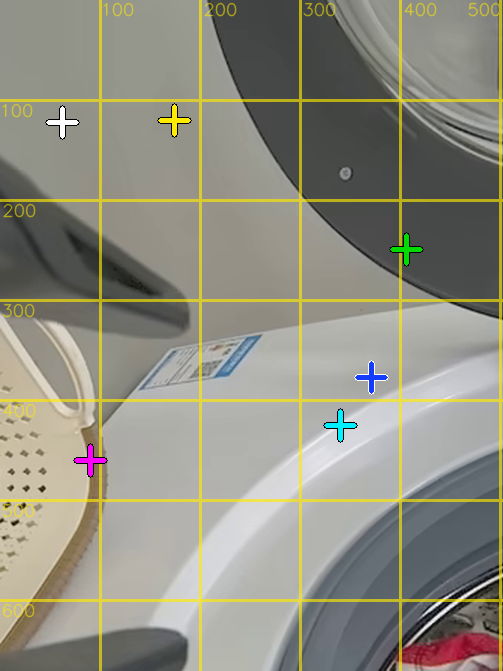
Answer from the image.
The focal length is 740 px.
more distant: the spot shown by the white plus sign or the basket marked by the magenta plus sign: The spot shown by the white plus sign
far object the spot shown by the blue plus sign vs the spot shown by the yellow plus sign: The spot shown by the yellow plus sign
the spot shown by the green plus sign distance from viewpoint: 48.3 centimetres
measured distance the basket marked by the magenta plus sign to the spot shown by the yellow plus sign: 45.9 centimetres
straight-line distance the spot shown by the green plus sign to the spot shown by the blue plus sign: 9.8 centimetres
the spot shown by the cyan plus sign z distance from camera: 49.9 centimetres
